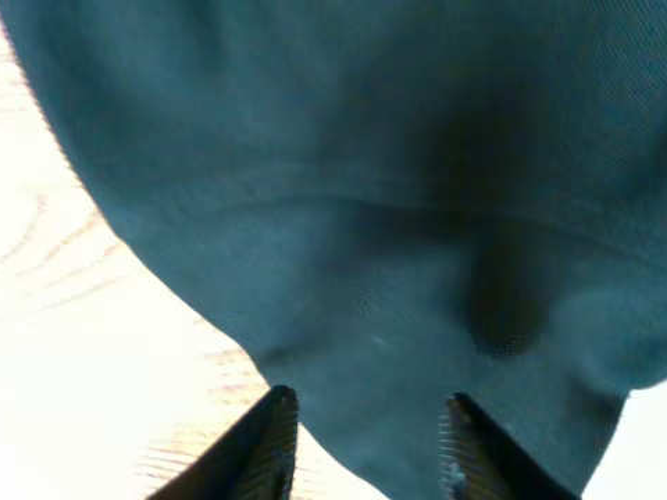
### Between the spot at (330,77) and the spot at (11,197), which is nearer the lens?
the spot at (330,77)

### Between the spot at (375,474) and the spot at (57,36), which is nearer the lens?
the spot at (57,36)

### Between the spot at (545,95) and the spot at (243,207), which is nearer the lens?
the spot at (545,95)

